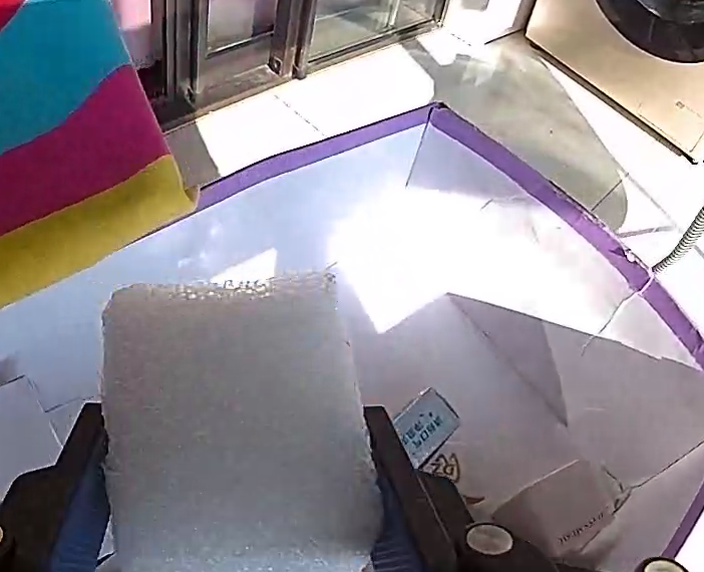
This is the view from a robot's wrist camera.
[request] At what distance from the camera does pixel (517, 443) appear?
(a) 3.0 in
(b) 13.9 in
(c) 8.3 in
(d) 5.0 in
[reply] b
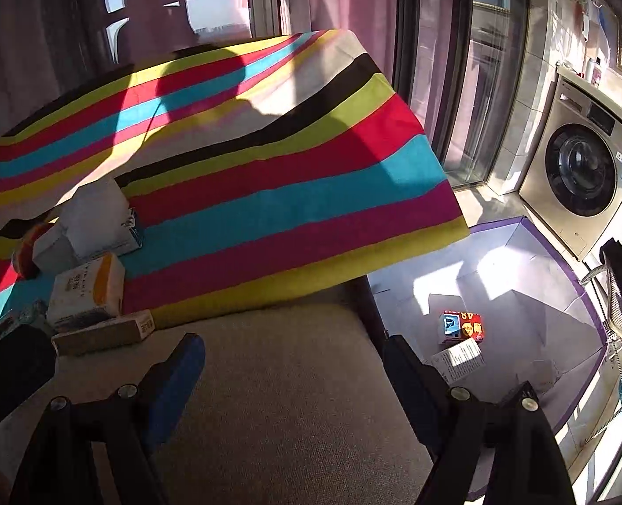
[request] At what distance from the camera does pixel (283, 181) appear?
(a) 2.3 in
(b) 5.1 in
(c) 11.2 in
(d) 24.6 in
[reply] c
